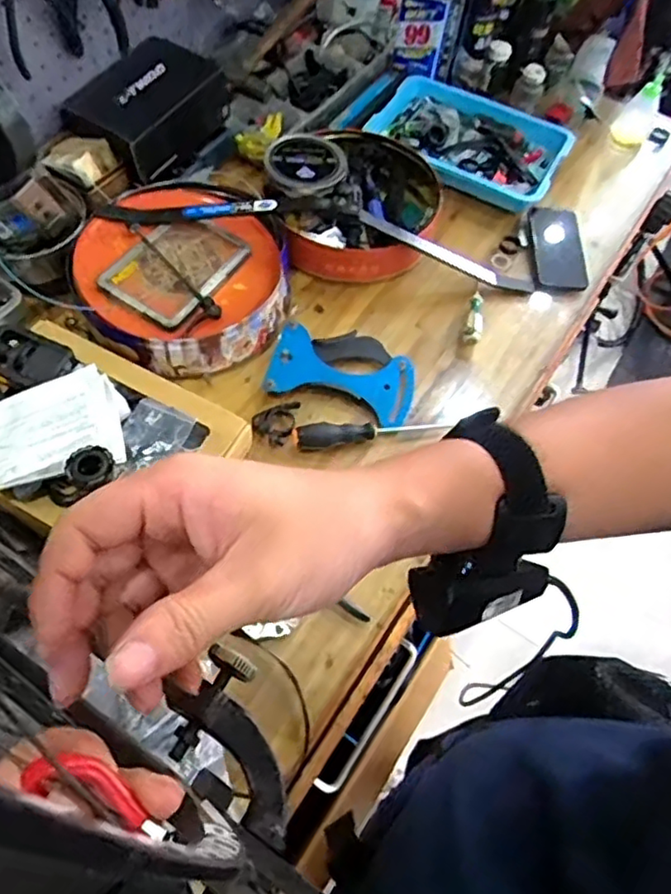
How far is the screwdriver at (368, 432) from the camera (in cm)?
81.5
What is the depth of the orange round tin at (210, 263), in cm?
88.1
